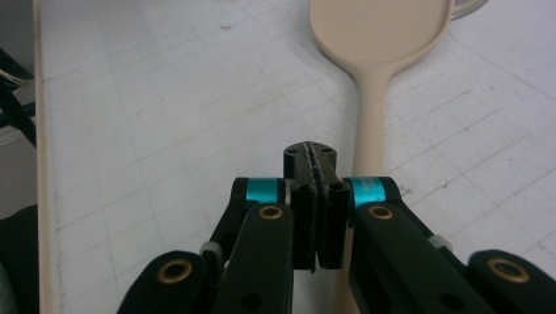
For the spatula handle at 371,111 versus the spot at pixel 171,105, the deeper object is the spot at pixel 171,105.
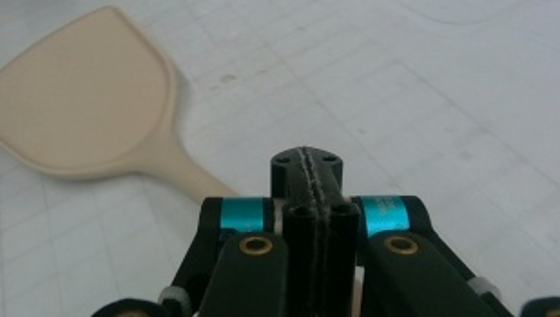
For the spot at pixel 370,189 versus the spatula at 84,104, the deeper object is the spatula at 84,104.
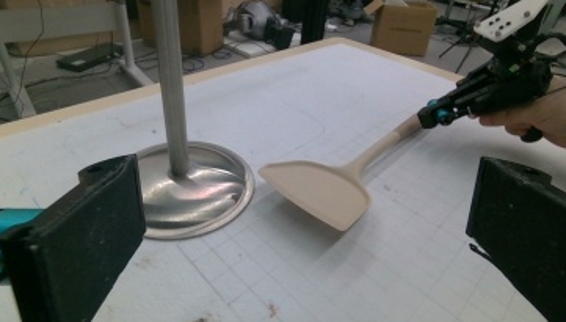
For the spot at pixel 315,313 versus the spatula at 319,190, the deeper object is the spatula at 319,190.
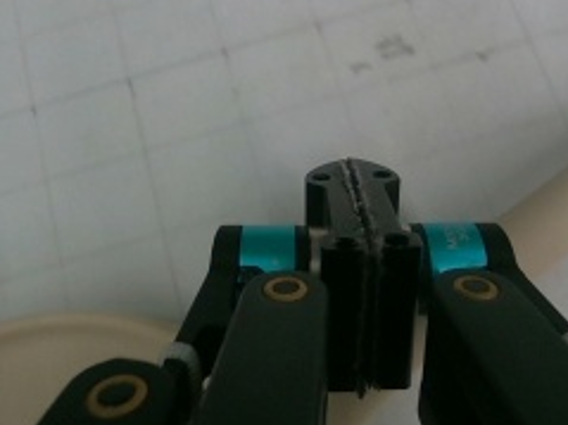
For the spot at pixel 267,276 versus the spot at pixel 291,3, the deeper object is the spot at pixel 291,3.
